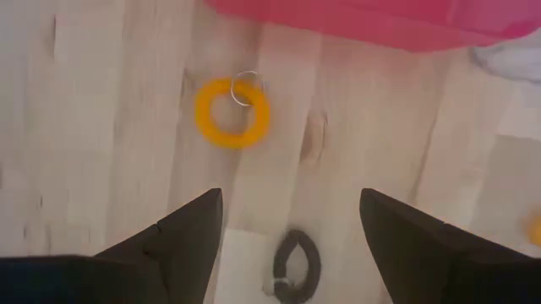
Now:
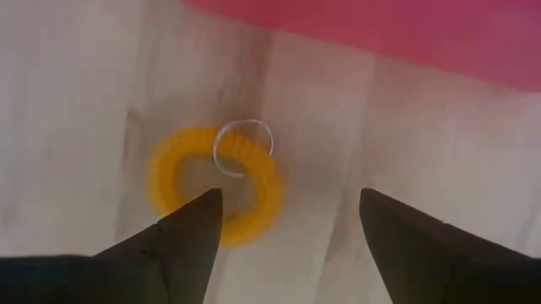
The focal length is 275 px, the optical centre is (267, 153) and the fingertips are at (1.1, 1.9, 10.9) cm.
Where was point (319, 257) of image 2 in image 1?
[295, 157]
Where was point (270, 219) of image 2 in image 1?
[265, 129]
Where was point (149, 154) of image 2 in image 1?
[195, 95]
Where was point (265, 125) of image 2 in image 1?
[260, 76]
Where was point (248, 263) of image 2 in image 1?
[253, 157]
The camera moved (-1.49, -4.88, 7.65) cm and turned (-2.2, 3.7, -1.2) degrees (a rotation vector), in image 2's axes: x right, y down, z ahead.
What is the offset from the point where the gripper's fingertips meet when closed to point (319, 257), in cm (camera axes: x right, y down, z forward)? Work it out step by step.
Match in image 1: (295, 157)
Lens distortion: small
With the camera's turn undone = (295, 157) rotated by (2.2, -3.7, 1.2) degrees = (277, 147)
Shift in y = 147 - 257 = -110 px
Pixels from centre = 147 - 153 = -6 px
Depth = (focal length · move down - pixels from centre · move ahead) / shift = (275 · (-4.88) - (-6) · 7.65) / (-110) = (-1342 - (-45.9)) / (-110) = -1296.1 / (-110) = 11.8 cm
Right of the camera = (x - centre x) · depth / focal length = (319 - 267) · 11.8 / 275 = 2.2 cm
Down from the camera = (y - centre y) · depth / focal length = (257 - 153) · 11.8 / 275 = 4.5 cm
Offset = (right, down, depth) - fingertips = (2.2, 4.5, 11.8) - (1.1, 1.9, 10.9) = (1.1, 2.6, 0.9) cm
Between the fingers? no
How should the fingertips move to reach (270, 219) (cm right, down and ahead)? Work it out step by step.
Match in image 1: (265, 129)
Lens distortion: small
With the camera's turn undone = (265, 129) rotated by (2.2, -3.7, 1.2) degrees = (248, 118)
Shift in y = 118 - 219 = -101 px
Pixels from centre = 118 - 153 = -35 px
Depth = (focal length · move down - pixels from centre · move ahead) / shift = (275 · (-4.88) - (-35) · 7.65) / (-101) = (-1342 - (-267.75)) / (-101) = -1074.25 / (-101) = 10.6 cm
Right of the camera = (x - centre x) · depth / focal length = (270 - 267) · 10.6 / 275 = 0.1 cm
Down from the camera = (y - centre y) · depth / focal length = (219 - 153) · 10.6 / 275 = 2.5 cm
Offset = (right, down, depth) - fingertips = (0.1, 2.5, 10.6) - (1.1, 1.9, 10.9) = (-1.0, 0.6, -0.3) cm
Between the fingers? yes
